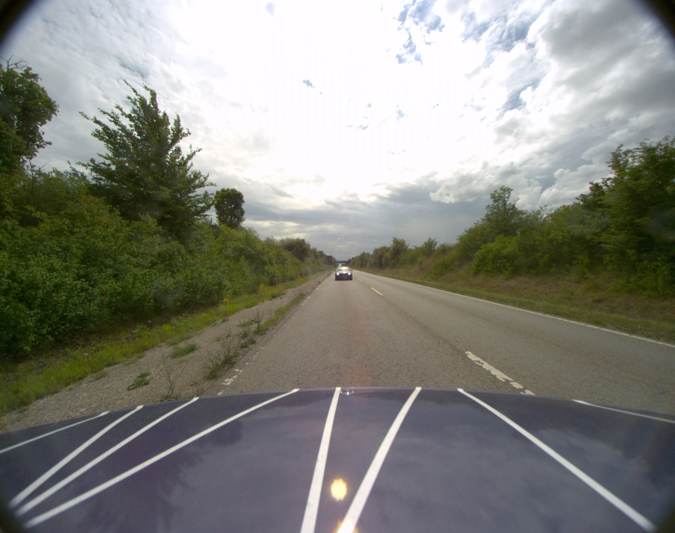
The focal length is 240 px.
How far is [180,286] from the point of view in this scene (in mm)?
7595

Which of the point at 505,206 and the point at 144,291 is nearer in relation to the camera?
the point at 144,291

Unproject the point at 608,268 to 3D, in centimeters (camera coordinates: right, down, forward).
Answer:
(1057, 0, 930)

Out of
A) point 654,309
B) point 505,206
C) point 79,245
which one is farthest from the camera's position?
point 505,206

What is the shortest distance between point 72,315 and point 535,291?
645 inches

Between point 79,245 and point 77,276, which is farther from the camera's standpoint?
point 79,245

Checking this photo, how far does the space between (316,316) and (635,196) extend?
40.3 feet

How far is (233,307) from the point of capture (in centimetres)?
1031

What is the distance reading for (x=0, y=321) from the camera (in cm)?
397

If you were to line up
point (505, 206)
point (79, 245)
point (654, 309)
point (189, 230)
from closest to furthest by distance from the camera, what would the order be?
point (79, 245)
point (654, 309)
point (189, 230)
point (505, 206)

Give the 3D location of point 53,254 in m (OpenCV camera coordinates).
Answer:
(-6.56, -0.35, 5.45)

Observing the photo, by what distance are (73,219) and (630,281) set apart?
19142mm

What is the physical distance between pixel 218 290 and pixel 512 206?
2149cm

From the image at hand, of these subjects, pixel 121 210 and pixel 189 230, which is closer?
pixel 121 210

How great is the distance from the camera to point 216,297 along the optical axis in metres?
9.98

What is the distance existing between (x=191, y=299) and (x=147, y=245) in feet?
8.56

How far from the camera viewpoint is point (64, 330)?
4717mm

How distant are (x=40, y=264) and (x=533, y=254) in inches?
774

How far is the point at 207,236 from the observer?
15641 mm

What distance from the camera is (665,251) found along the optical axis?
8241 mm

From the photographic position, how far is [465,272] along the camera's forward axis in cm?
2020

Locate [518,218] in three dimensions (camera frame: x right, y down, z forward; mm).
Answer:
(13867, -3879, 18262)

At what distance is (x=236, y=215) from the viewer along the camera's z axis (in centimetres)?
2214
